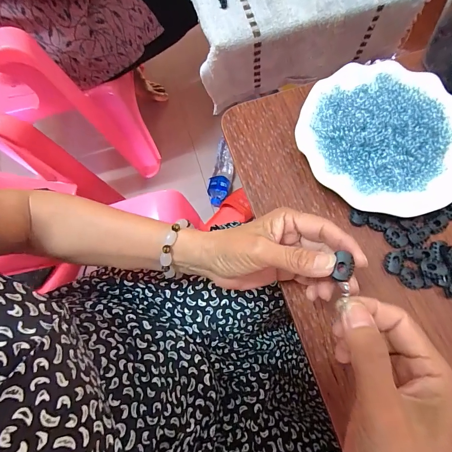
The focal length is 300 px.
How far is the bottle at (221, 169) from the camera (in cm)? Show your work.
Endpoints: (227, 143), (211, 204)
Physical size ≈ 18.8 cm
Apparent size = √((227 − 211)² + (204 − 143)²) = 63 px
Distance from the camera = focal length × physical size / apparent size = 300 × 18.8 / 63 = 89.5 cm
